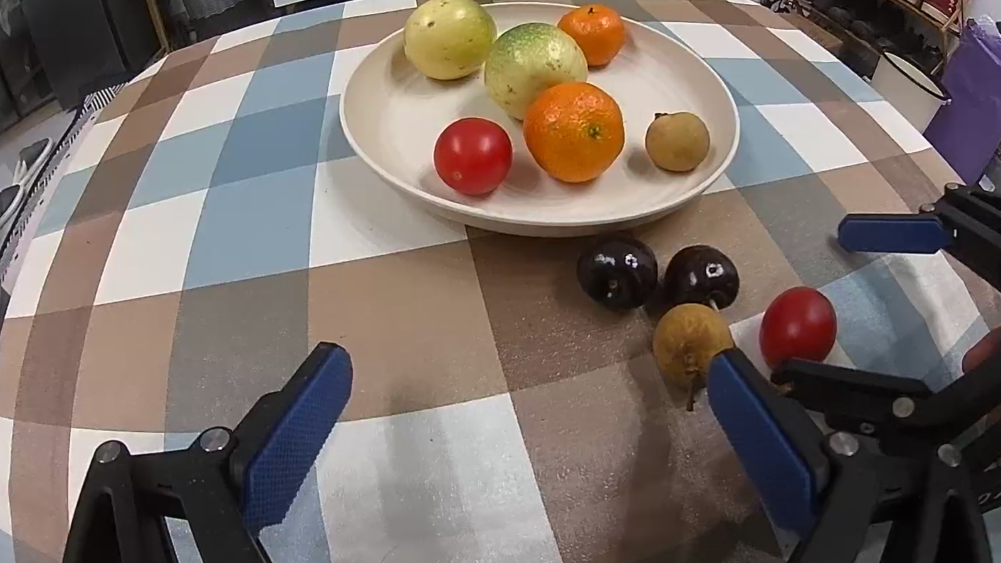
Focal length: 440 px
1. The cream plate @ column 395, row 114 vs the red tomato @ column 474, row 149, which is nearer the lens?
The red tomato.
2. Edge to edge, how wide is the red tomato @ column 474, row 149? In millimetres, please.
31 mm.
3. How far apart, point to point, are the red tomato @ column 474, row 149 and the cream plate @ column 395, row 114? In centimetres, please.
7.6 cm.
